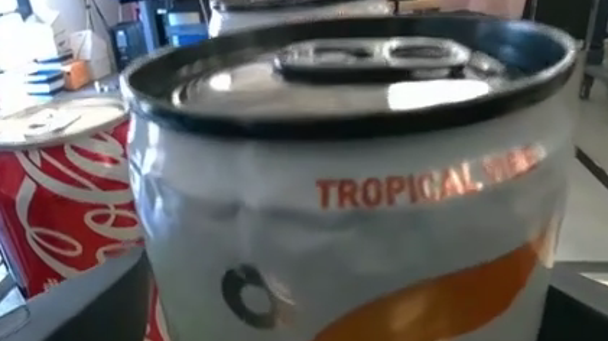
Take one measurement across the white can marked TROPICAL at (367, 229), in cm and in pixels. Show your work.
Physical span ≈ 5.7 cm
Endpoints: (145, 229), (558, 229)
Span in pixels = 558 − 145 = 413 px
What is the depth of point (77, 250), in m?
0.156
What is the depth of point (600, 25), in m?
3.208
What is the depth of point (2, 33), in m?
4.779
